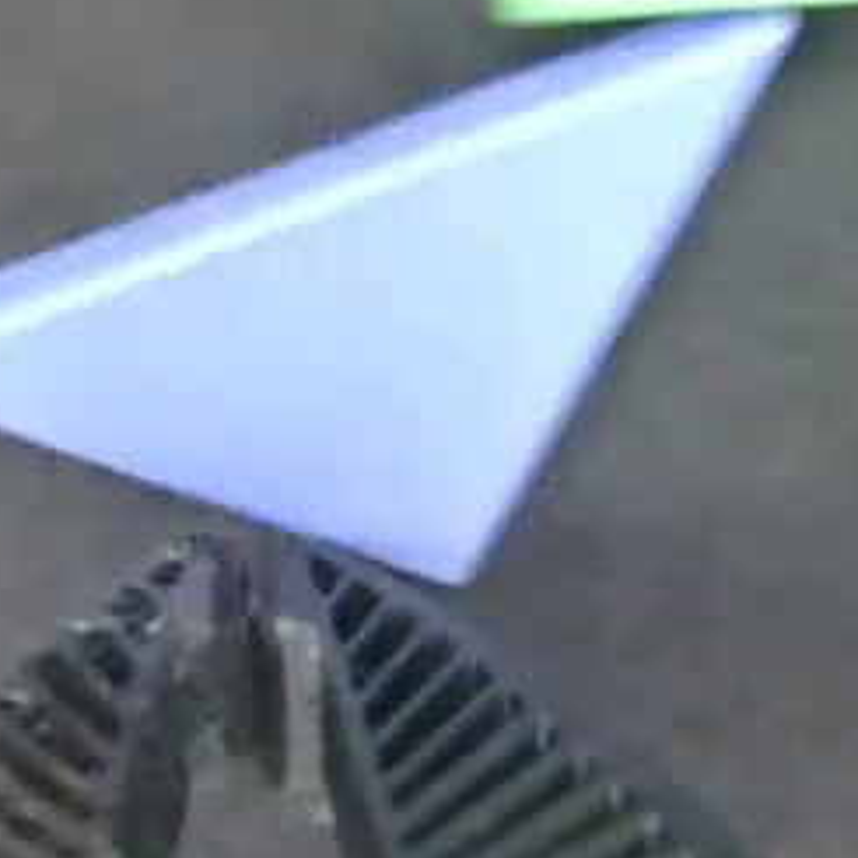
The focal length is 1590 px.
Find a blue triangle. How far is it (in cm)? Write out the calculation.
Position in the image: (327, 358)
Endpoints: (305, 155), (466, 581)
Size in pixels = √((466 - 305)² + (581 - 155)²) = 455 px
Actual size ≈ 3.5 cm
Distance from the camera = focal length · actual size / size in pixels = 1590 · 3.5 / 455 = 12.2 cm
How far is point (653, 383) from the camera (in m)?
0.12
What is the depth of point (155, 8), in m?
0.11
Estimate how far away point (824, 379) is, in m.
0.13
